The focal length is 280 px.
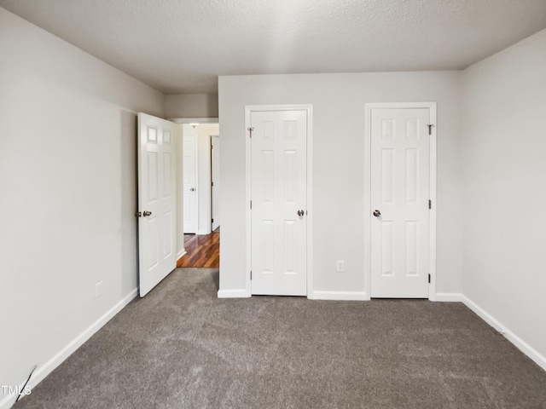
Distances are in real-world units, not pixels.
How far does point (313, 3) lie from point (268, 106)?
128 cm

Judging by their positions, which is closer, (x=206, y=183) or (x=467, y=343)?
(x=467, y=343)

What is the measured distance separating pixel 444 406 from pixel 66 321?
8.39 ft

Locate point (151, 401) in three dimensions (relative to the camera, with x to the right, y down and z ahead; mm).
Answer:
(-705, 1145, 1650)

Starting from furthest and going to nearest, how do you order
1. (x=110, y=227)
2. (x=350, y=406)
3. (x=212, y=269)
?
(x=212, y=269)
(x=110, y=227)
(x=350, y=406)

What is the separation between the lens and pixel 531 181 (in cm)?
205

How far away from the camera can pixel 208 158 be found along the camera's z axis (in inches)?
237

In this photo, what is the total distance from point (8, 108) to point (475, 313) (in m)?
3.90

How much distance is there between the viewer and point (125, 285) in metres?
2.91

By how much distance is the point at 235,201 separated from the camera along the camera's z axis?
2980 mm

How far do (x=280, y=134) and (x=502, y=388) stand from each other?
8.40 feet

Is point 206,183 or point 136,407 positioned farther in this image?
point 206,183

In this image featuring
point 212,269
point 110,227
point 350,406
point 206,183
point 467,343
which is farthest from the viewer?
point 206,183

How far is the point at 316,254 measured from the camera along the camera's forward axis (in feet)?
9.81

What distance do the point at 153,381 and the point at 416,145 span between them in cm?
298

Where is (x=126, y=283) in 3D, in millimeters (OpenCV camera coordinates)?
(-1503, 811, 2926)

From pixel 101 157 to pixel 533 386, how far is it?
11.6ft

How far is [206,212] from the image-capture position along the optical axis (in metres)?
6.05

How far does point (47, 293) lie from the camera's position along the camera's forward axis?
1.94 meters

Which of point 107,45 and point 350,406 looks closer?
point 350,406

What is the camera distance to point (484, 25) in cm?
191

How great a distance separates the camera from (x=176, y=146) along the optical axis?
390 cm

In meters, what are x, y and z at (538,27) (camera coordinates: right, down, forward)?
(1.79, -1.20, 1.92)
